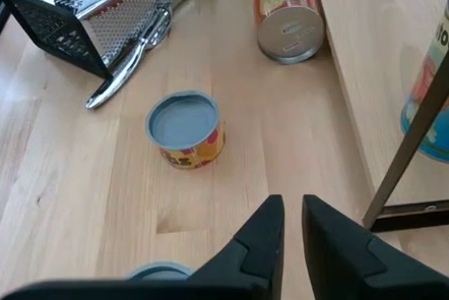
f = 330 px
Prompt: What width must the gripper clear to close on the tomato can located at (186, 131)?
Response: 58 millimetres

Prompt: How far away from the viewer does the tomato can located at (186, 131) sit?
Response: 287 millimetres

